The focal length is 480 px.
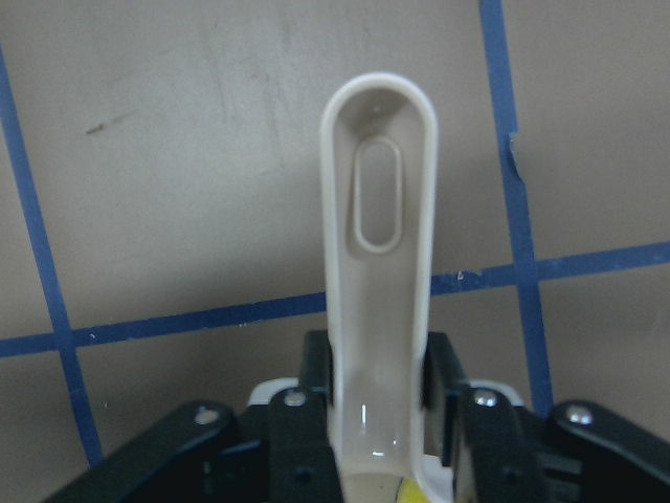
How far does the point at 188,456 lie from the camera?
0.091 metres

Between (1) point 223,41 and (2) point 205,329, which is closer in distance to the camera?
(1) point 223,41

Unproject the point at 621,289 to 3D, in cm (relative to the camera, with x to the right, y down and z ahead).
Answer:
(13.1, 1.9, 22.5)

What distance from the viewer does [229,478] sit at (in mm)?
101

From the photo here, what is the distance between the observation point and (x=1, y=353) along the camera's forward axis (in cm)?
27.1

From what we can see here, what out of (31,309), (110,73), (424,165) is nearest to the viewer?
(424,165)

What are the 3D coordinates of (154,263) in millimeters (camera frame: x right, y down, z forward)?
(-97, 7, 254)

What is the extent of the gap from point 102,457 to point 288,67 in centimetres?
23.6

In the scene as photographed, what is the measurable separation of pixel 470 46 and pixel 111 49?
6.93 inches

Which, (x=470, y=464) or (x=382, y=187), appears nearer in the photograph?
(x=470, y=464)

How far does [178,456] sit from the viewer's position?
0.291 ft

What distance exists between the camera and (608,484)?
0.095 m

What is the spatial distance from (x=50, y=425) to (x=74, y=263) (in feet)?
0.313

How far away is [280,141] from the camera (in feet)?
0.779

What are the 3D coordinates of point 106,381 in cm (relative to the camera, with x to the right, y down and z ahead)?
(-12.8, 7.3, 26.6)

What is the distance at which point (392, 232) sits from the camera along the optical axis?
0.784 feet

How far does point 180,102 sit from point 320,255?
103mm

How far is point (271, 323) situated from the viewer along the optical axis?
250 mm

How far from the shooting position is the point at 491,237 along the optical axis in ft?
0.753

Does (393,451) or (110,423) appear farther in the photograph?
(110,423)

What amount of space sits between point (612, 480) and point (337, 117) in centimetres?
10.3

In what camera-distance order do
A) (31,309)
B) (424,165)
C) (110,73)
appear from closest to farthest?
(424,165) → (110,73) → (31,309)

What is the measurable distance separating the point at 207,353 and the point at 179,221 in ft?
0.233
